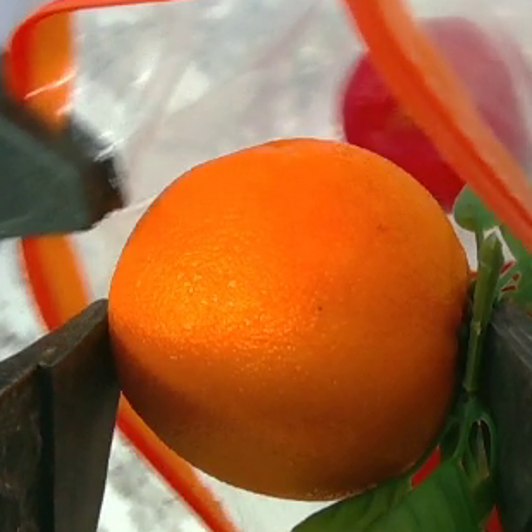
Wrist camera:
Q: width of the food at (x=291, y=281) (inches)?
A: Maybe 2.5 in.
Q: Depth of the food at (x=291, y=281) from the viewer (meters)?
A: Depth: 0.112 m.
